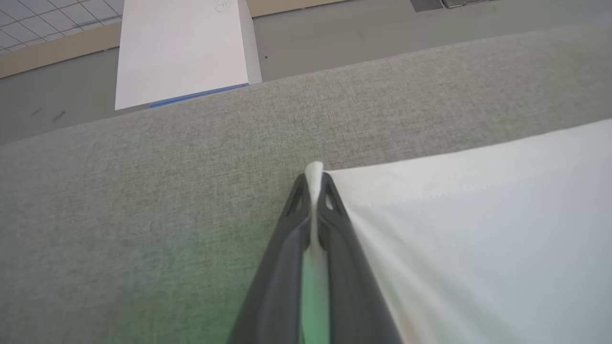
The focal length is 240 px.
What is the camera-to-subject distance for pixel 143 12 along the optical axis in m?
0.379

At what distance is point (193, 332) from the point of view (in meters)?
0.081

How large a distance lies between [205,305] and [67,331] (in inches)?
2.27

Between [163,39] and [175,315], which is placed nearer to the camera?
[175,315]

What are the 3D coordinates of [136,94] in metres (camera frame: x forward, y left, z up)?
(0.365, 0.264, 0.110)

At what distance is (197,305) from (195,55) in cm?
38.4

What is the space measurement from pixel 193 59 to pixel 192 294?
1.234ft

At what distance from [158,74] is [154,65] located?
1.7 cm

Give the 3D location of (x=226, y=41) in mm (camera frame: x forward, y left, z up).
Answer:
(369, 122, 194)

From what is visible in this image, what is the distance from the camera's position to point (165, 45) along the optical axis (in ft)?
1.212

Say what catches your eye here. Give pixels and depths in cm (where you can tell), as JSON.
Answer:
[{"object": "white cloth", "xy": [478, 215]}, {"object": "white panel", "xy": [184, 48], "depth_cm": 36.9}]

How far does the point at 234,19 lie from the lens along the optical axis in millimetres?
369

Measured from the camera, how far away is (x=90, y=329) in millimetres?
84

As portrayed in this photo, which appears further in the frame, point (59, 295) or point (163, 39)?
point (163, 39)

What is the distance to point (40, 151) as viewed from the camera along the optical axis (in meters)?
0.119

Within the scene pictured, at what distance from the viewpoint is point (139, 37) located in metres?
0.371

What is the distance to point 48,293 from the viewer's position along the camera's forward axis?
0.089 metres

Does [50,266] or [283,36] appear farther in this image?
[283,36]
